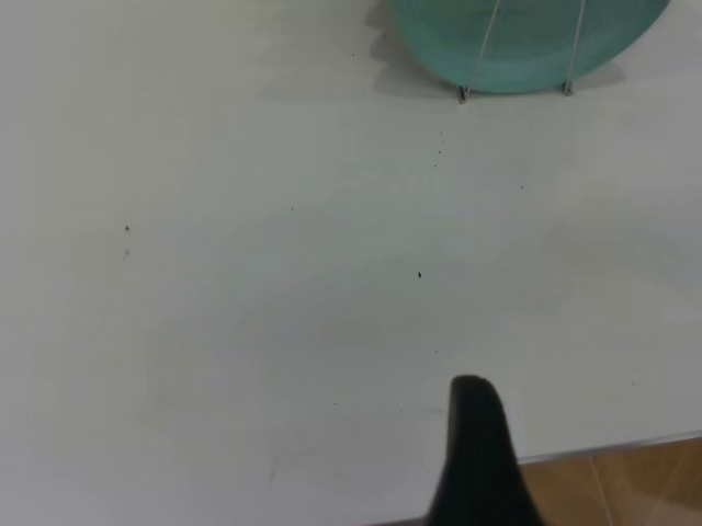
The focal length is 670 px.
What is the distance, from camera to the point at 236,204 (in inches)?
19.77

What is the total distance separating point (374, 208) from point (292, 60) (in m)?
0.161

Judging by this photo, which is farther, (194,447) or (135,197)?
(135,197)

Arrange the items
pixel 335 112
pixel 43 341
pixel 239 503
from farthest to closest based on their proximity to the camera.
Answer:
pixel 335 112 → pixel 43 341 → pixel 239 503

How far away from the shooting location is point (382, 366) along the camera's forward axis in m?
0.441

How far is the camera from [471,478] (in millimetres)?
93

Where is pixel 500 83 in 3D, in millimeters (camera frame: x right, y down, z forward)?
(112, -148, 532)

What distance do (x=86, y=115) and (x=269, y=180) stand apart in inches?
6.47

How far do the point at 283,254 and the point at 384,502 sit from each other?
0.600 ft

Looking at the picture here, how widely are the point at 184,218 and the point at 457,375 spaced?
0.751ft

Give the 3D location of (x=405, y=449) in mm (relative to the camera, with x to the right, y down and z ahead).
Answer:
(29, 111, 417)

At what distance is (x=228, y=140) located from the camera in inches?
20.84

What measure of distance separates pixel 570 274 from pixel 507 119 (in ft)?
0.458

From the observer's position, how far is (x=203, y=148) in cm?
52.6

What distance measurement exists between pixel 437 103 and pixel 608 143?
0.134 metres

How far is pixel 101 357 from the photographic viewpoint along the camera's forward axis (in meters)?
0.452

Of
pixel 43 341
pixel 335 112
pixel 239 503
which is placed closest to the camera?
pixel 239 503

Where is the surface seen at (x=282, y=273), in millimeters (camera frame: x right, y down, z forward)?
(-54, 2, 475)

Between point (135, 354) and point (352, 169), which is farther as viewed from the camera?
point (352, 169)

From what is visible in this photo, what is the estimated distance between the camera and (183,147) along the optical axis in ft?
1.730

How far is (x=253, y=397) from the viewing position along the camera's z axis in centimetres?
43.6

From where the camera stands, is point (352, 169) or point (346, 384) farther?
point (352, 169)

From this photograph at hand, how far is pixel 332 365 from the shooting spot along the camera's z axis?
443 mm
